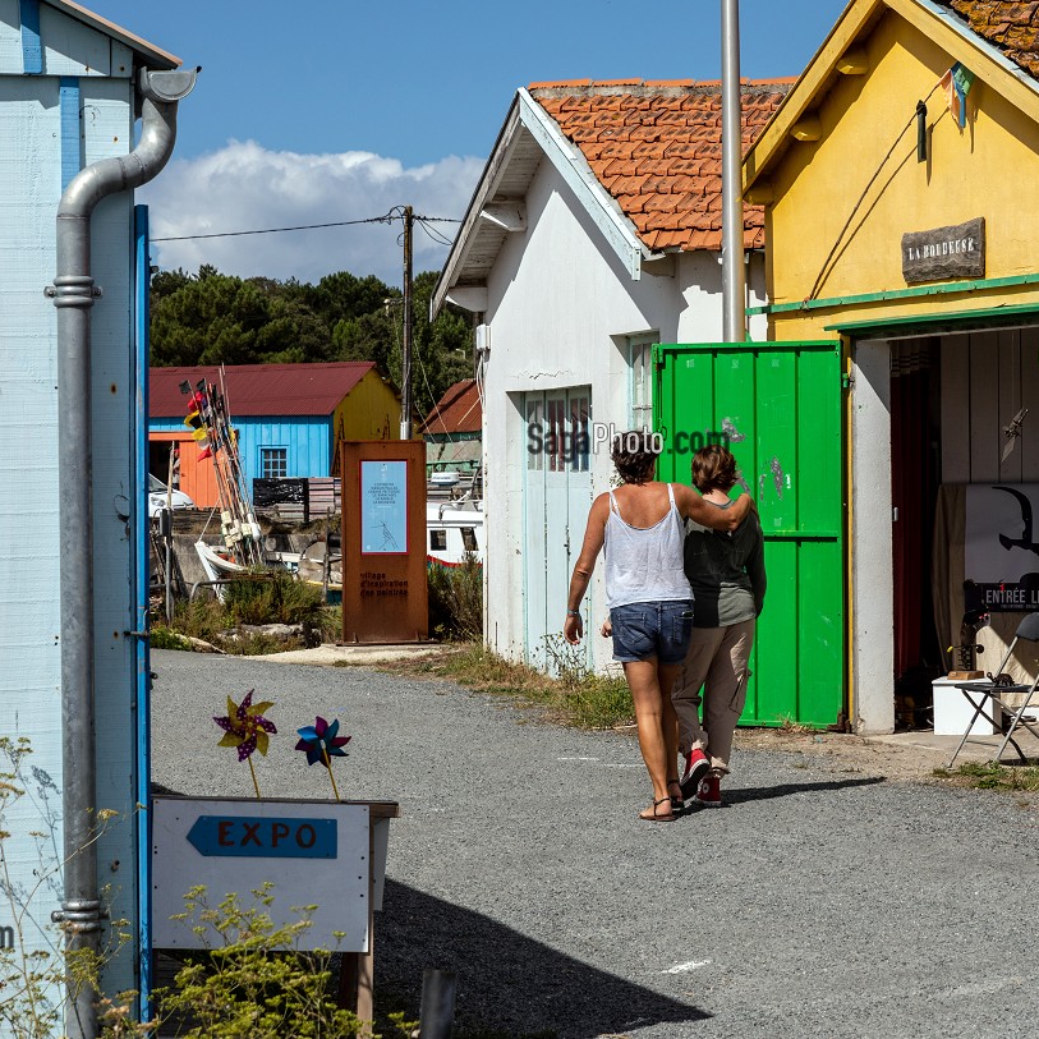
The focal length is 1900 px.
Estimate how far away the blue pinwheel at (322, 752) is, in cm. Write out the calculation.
Endpoints: (296, 743), (340, 799)
Physical size ≈ 22.1 cm
Size in pixels = sqrt((340 - 296)^2 + (799 - 743)^2) = 71 px
Depth = focal length * physical size / size in pixels = 1900 * 22.1 / 71 = 591.4 cm
